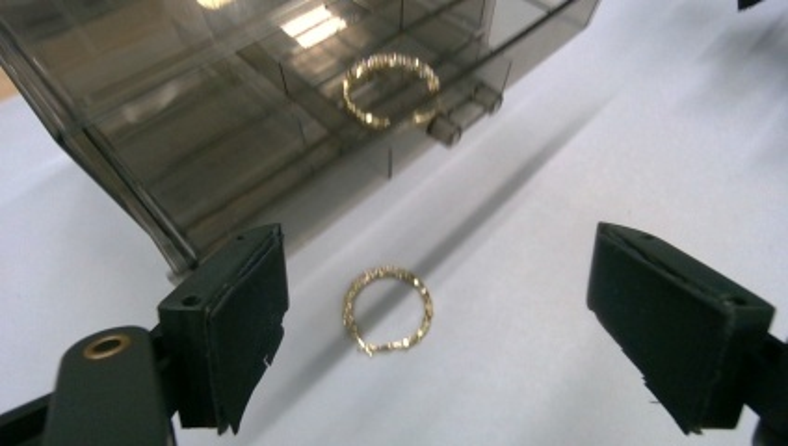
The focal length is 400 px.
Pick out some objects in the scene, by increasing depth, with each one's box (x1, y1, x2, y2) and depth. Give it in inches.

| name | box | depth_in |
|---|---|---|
| gold ring | [342, 52, 440, 130] | 7.5 |
| gold ring | [342, 266, 433, 357] | 8.1 |

